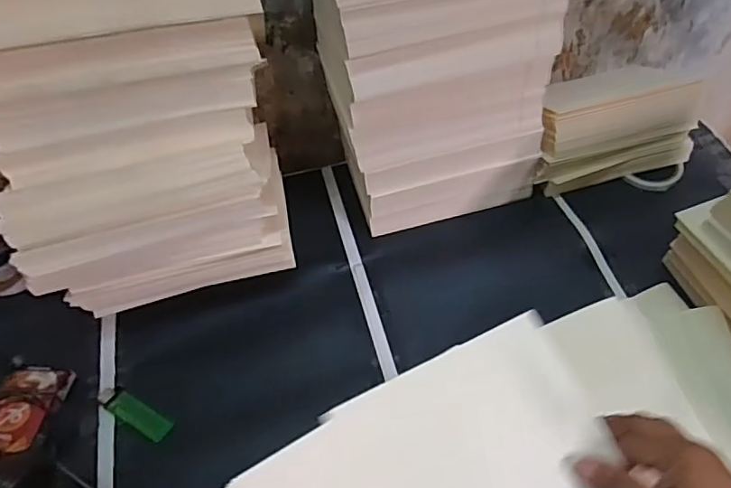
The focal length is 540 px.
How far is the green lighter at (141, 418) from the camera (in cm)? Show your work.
Edge pixels: (102, 392), (167, 435)
Real size ≈ 7.8 cm
Size in the image = √((167 - 102)² + (435 - 392)²) = 78 px
Depth = focal length × real size / size in the image = 540 × 7.8 / 78 = 54.0 cm
